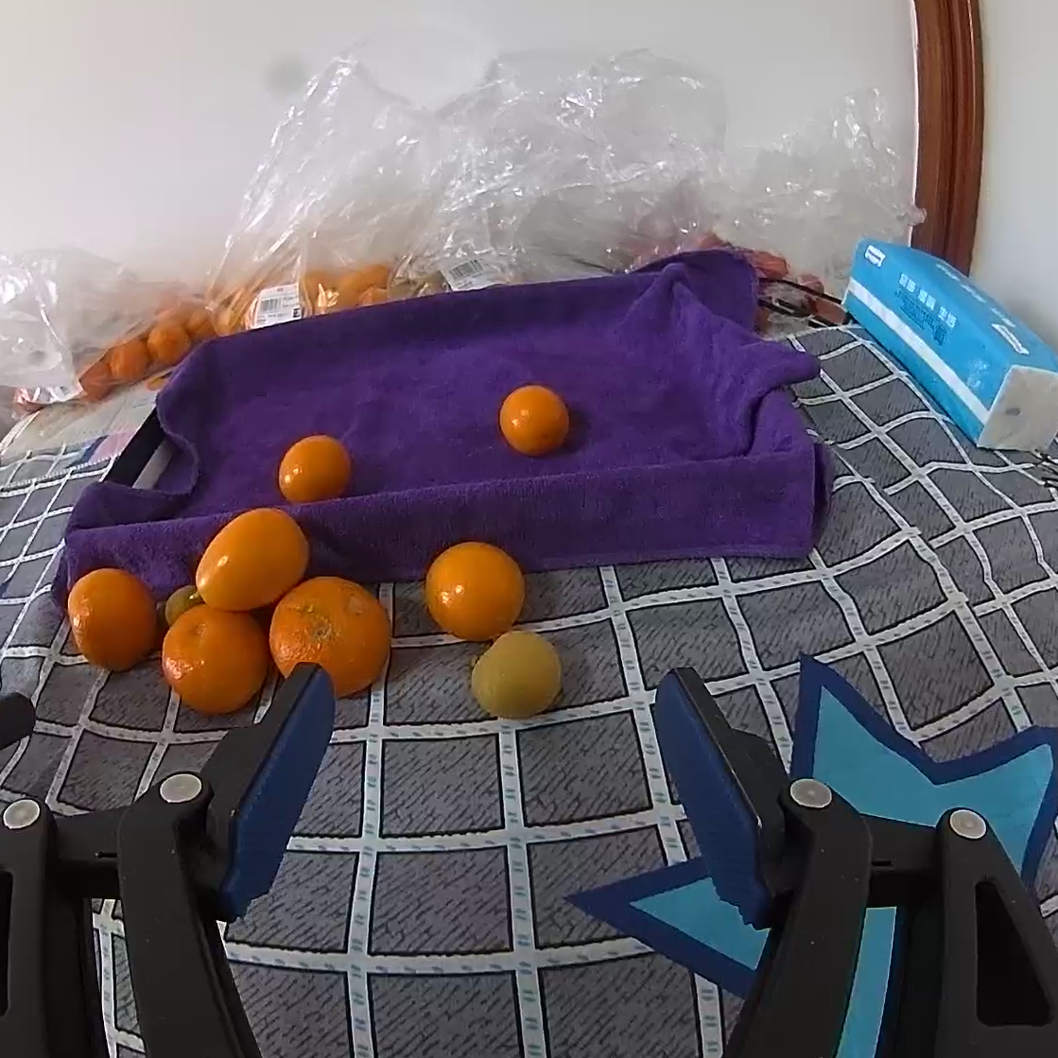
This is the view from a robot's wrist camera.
1. Which side of the blue tissue pack, left or right from the camera's view, can a gripper come in from sideways with no risk of bumping the small yellow fruit at (516, 681)? Return JSON.
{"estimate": "right"}
2. Because of the blue tissue pack, which side of the frame is the risky lane, left or right? Return JSON.
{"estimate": "right"}
3. Sorting by position in the frame with the lowest in the image listed first, which of the blue tissue pack or the small yellow fruit at (516, 681) comes first? Return JSON.
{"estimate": "the small yellow fruit"}
4. Counting pixel rows from the top of the image, which of the blue tissue pack or the small yellow fruit at (516, 681) has the higher row index? Return JSON.
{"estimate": "the small yellow fruit"}
